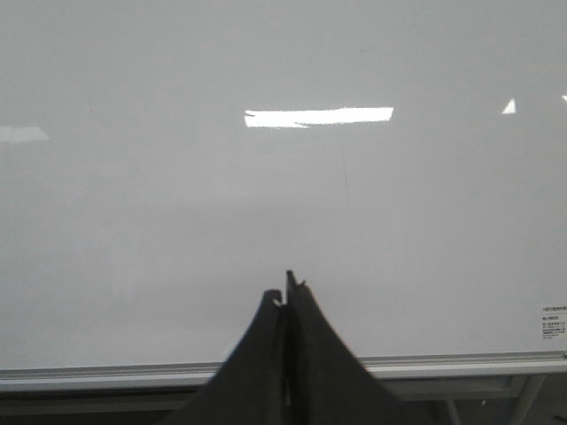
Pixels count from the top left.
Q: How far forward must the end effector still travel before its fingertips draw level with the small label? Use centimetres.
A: 21.0 cm
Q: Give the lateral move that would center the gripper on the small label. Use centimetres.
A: 22.1 cm right
